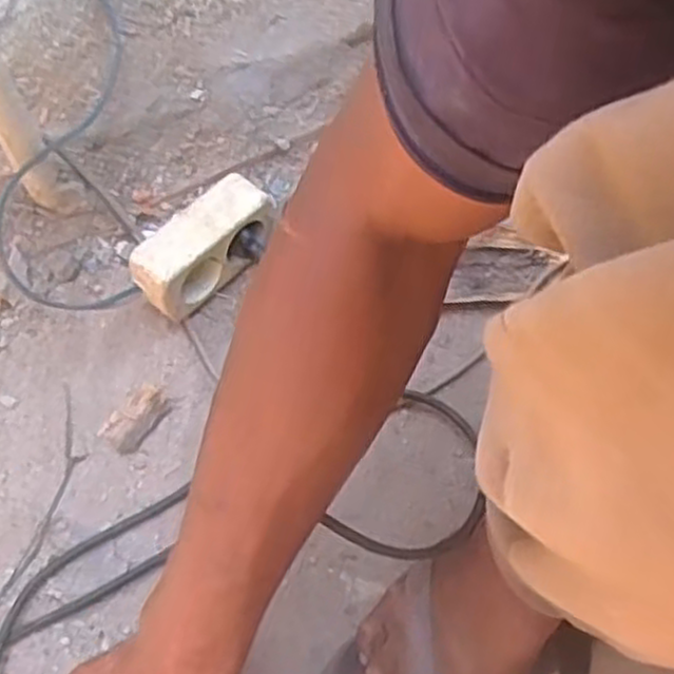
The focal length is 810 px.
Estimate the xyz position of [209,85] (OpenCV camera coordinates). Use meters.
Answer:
(-0.097, -0.190, 0.616)

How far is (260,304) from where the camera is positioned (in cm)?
33.5

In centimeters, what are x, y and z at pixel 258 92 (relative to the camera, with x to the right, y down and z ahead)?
(-6.0, -18.8, 62.6)

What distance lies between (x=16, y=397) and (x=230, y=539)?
0.28 meters

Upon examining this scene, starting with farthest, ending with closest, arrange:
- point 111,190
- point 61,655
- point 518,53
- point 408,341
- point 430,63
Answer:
point 111,190 → point 61,655 → point 408,341 → point 430,63 → point 518,53

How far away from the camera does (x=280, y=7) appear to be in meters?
0.63

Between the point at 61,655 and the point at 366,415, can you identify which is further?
the point at 61,655

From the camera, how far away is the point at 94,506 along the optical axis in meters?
0.54

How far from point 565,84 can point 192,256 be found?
1.245 feet

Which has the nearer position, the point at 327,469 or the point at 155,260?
the point at 327,469

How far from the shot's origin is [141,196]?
607 mm

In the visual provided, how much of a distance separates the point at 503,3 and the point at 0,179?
0.49 meters

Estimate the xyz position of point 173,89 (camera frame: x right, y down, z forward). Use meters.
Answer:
(-0.123, -0.186, 0.609)

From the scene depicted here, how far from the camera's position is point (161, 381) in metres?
0.57

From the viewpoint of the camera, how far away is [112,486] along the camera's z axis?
0.54 meters

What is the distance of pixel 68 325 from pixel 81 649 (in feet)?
0.73

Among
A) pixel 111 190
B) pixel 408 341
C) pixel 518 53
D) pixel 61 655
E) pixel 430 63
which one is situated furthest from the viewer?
pixel 111 190

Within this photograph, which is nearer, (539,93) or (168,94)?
(539,93)

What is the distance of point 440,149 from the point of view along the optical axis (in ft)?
0.79

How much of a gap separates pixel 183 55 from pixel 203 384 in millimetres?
251

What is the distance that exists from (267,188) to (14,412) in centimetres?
25.2

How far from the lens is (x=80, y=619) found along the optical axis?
0.51 meters

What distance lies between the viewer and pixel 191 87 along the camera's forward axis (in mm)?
613
